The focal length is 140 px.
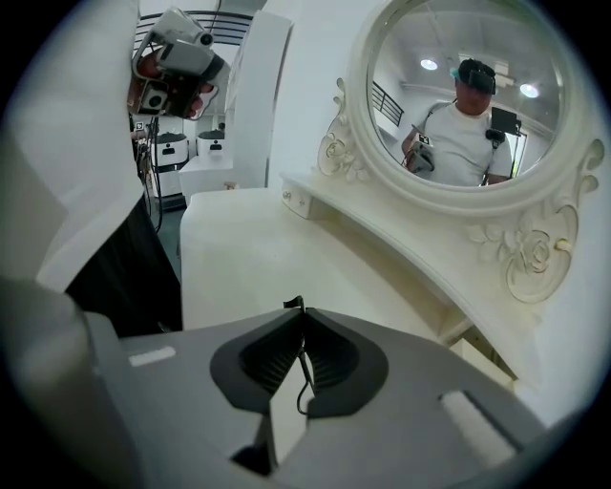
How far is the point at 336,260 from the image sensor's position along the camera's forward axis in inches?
11.18

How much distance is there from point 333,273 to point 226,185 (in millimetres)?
966

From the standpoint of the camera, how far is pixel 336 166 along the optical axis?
392 millimetres

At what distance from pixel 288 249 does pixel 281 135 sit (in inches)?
32.35

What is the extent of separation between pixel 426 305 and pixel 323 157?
18.85 inches

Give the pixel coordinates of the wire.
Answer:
(305, 369)

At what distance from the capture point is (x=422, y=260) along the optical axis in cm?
17.8

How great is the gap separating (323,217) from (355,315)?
280 mm

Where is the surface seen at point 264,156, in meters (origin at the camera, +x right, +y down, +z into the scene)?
(-0.297, -0.615, 0.911)

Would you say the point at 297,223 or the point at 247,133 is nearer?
the point at 297,223

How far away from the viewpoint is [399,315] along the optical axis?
196mm

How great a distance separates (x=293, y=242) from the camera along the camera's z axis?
1.010 ft

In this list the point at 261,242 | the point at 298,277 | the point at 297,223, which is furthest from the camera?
the point at 297,223

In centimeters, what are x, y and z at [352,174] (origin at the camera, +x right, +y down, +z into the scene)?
(12.4, -18.5, 35.9)

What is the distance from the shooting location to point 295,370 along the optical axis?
131 mm

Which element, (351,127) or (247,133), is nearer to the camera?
(351,127)

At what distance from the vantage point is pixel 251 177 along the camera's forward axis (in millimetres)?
959

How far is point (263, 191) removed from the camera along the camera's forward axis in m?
0.539
